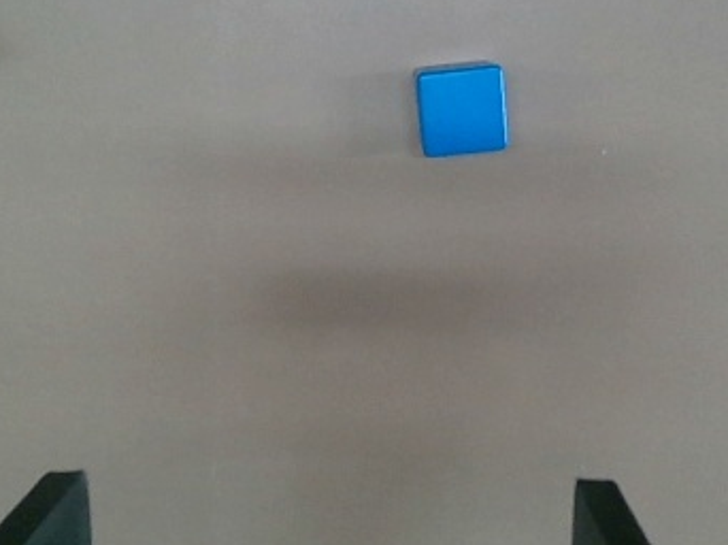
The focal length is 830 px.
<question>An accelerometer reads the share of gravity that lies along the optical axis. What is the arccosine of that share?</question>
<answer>19 deg.</answer>
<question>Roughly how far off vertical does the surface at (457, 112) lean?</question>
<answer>88 deg.</answer>
